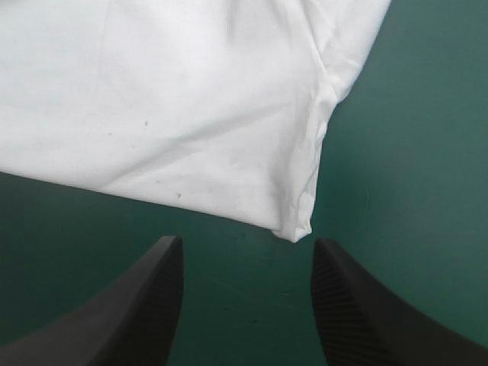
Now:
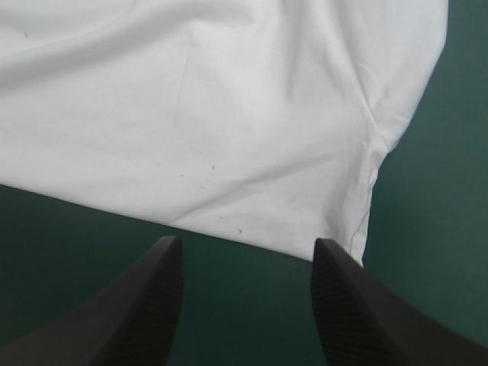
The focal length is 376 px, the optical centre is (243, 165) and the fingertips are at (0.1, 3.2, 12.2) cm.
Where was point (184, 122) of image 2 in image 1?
[111, 70]
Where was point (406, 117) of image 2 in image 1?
[358, 61]
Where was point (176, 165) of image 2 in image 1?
[103, 121]
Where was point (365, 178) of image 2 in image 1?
[313, 131]
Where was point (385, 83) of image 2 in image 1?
[336, 21]
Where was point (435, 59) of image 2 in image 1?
out of view
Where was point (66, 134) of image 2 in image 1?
out of view
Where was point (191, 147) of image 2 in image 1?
[119, 100]
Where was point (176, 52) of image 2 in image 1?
out of view
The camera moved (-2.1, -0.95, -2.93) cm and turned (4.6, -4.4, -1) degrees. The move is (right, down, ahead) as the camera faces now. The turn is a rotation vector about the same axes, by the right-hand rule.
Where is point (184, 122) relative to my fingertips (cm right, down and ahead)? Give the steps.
Same point in image 1: (111, 70)
Lens distortion: small
Without the rotation = (111, 70) rotated by (-4.6, 4.4, 1) degrees = (146, 101)
Shift in x = 146 - 184 = -38 px
Pixels from centre = 146 - 243 = -97 px
Depth = (focal length × move right - pixels from centre × move ahead) / shift = (376 × (-2.1) - (-97) × (-2.93)) / (-38) = (-789.6 - 284.21) / (-38) = -1073.81 / (-38) = 28.3 cm
Right of the camera = (x - centre x) × depth / focal length = (184 - 243) × 28.3 / 376 = -4.4 cm
Down from the camera = (y - centre y) × depth / focal length = (122 - 165) × 28.3 / 376 = -3.2 cm
From the fingertips = (right, down, depth) - fingertips = (-4.4, -3.2, 28.3) - (0.1, 3.2, 12.2) = (-4.5, -6.4, 16.1) cm
Between the fingers? no
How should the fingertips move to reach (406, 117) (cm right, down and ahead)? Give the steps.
Same point in image 1: (358, 61)
Lens distortion: small
Without the rotation = (358, 61) rotated by (-4.6, 4.4, 1) degrees = (389, 93)
Shift in y = 93 - 117 = -24 px
Pixels from centre = 93 - 165 = -72 px
Depth = (focal length × move down - pixels from centre × move ahead) / shift = (376 × (-0.95) - (-72) × (-2.93)) / (-24) = (-357.2 - 210.96) / (-24) = -568.16 / (-24) = 23.7 cm
Right of the camera = (x - centre x) × depth / focal length = (406 - 243) × 23.7 / 376 = 10.3 cm
Down from the camera = (y - centre y) × depth / focal length = (117 - 165) × 23.7 / 376 = -3.0 cm
From the fingertips = (right, down, depth) - fingertips = (10.3, -3.0, 23.7) - (0.1, 3.2, 12.2) = (10.2, -6.2, 11.5) cm
Between the fingers? no
